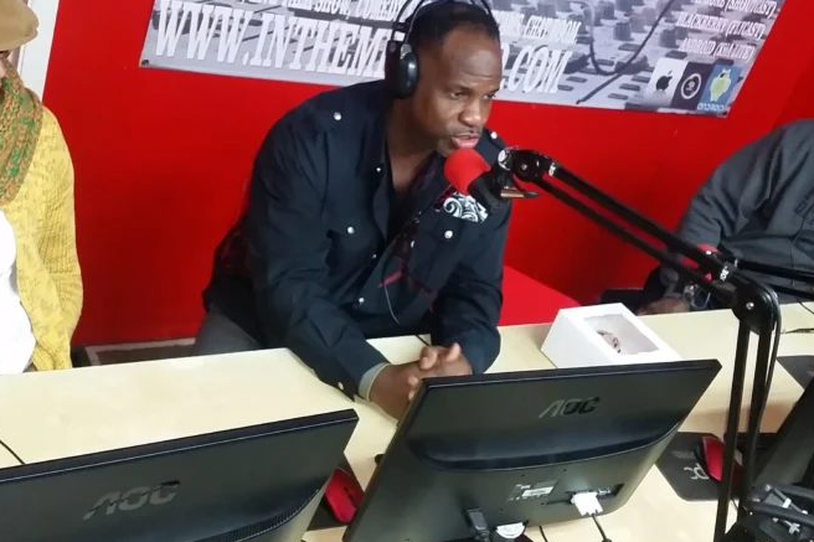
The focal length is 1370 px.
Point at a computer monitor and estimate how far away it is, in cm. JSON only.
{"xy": [519, 454], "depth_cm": 157.7}
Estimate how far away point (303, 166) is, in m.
2.089
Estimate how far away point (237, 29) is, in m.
2.553
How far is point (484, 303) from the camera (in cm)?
219.9
